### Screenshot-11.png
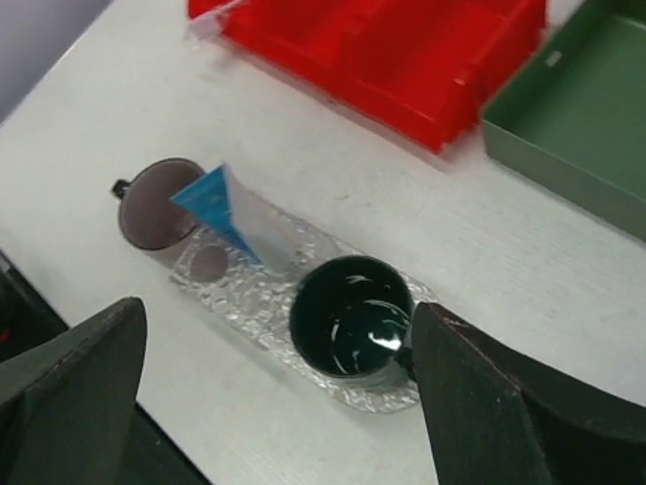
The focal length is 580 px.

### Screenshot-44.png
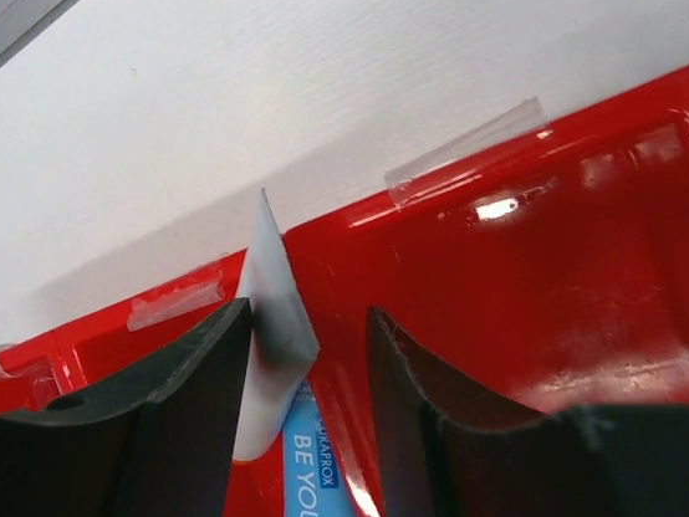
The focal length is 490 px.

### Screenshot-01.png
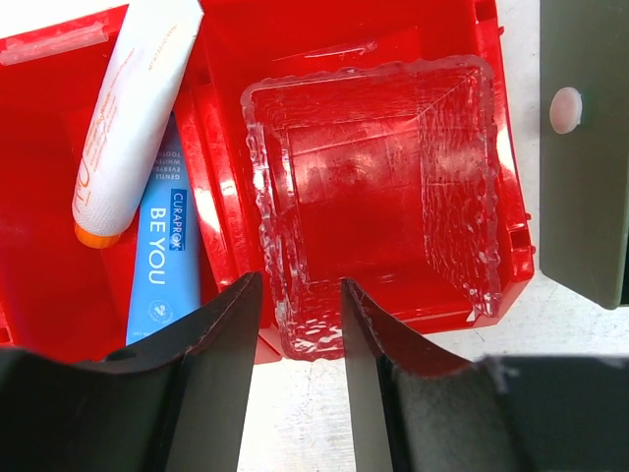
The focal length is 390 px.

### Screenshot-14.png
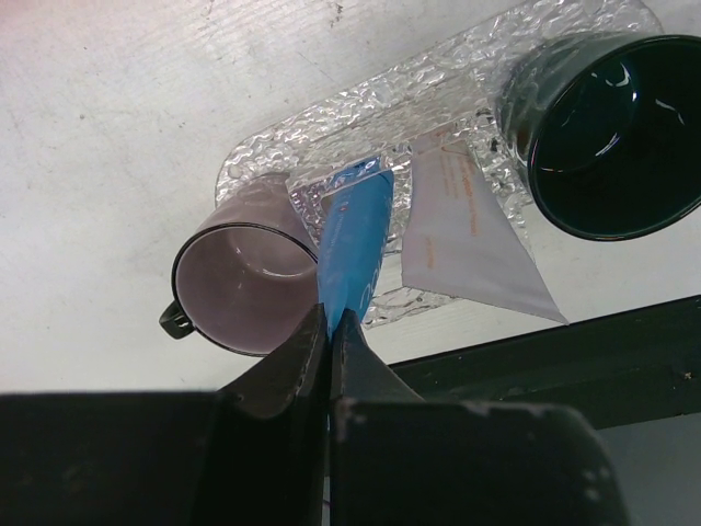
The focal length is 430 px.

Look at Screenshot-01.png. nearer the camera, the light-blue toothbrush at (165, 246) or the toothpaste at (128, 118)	toothpaste
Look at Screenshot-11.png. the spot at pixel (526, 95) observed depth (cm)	49.5
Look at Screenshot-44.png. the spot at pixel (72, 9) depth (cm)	27.2
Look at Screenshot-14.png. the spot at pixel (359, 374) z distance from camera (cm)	8.7
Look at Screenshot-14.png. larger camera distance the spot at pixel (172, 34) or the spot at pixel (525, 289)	spot at pixel (172, 34)
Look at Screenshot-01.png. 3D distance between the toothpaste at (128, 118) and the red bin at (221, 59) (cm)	4.5
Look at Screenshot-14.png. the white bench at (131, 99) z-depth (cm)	27.1
